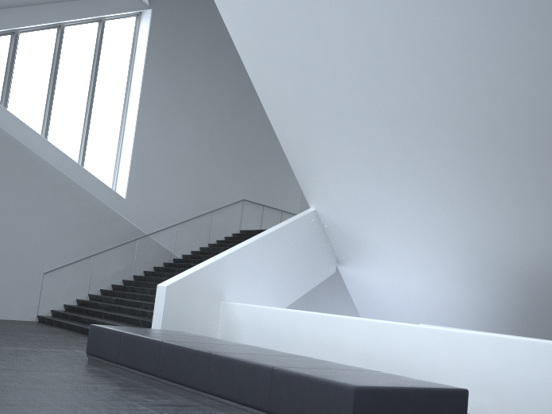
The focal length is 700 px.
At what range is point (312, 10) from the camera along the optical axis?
12.1 m

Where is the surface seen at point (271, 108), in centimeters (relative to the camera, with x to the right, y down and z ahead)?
(-11, -225, 1614)

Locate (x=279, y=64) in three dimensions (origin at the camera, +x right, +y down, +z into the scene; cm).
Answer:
(8, -288, 1438)

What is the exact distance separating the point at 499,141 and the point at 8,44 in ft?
44.1

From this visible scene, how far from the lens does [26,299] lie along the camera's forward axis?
18.4m

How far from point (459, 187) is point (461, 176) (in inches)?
14.9

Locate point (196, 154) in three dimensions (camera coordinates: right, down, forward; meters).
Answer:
(-2.59, -1.71, 23.18)

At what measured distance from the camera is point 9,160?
18.0m

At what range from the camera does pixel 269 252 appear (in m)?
16.4

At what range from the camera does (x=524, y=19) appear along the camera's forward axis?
870cm

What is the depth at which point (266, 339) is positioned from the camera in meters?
13.2

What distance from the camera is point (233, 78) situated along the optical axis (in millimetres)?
24588

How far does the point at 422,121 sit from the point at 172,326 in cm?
599

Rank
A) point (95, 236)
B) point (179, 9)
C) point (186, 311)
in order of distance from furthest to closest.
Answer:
1. point (179, 9)
2. point (95, 236)
3. point (186, 311)

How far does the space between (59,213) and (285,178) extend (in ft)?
32.8

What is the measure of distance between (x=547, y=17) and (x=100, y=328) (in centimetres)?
720

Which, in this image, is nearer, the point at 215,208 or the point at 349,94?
the point at 349,94

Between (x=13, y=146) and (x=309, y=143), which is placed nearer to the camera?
(x=309, y=143)

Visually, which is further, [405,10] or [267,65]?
[267,65]

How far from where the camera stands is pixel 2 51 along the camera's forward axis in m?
18.5

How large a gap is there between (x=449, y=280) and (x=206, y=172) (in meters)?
10.6

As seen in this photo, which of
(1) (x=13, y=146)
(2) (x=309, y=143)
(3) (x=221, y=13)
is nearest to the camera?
(3) (x=221, y=13)

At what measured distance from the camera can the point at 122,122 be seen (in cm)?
2149
